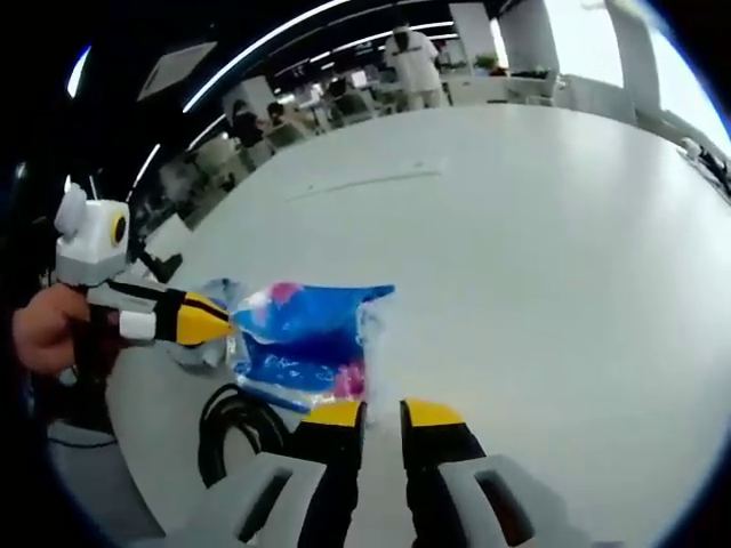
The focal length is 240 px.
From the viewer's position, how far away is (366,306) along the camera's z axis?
19.7cm

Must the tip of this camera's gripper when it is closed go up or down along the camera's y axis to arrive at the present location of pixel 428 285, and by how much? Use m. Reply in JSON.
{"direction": "up", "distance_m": 0.054}

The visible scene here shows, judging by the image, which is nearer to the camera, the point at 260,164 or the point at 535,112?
the point at 535,112

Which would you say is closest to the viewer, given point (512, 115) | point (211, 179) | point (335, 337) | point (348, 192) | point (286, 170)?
point (335, 337)

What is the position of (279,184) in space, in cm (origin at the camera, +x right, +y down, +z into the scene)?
(-24.2, -24.9, 53.3)

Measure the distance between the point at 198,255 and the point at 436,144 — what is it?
558 mm

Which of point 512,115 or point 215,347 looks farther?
point 512,115

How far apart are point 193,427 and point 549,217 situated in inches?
16.70

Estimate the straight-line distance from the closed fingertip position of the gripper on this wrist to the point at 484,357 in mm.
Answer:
60

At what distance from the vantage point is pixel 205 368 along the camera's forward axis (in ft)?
0.678

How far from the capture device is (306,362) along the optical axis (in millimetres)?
169

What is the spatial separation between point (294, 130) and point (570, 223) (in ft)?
9.038

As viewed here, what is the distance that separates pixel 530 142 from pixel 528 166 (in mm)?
128

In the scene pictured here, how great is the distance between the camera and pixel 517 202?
22.5 centimetres

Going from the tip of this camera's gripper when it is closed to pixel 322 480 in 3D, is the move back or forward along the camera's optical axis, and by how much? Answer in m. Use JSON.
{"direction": "back", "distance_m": 0.080}

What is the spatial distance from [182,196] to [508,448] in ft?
17.480

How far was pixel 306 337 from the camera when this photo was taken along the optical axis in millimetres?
165

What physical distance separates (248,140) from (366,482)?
3701mm

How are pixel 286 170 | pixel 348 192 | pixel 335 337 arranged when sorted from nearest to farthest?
pixel 335 337, pixel 348 192, pixel 286 170

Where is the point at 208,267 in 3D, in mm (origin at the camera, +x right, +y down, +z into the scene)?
(-309, -30, 367)

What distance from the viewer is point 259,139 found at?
102.42 inches

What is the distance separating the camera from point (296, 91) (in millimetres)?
2508

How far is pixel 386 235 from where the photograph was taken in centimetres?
25.1

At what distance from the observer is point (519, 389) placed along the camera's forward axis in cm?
11.7

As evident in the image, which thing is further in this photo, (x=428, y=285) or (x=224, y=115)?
(x=224, y=115)

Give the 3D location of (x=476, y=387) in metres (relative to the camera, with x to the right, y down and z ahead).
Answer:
(0.061, 0.063, 0.128)

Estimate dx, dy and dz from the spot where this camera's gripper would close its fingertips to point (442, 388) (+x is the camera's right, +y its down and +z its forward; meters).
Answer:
(0.030, 0.009, 0.008)
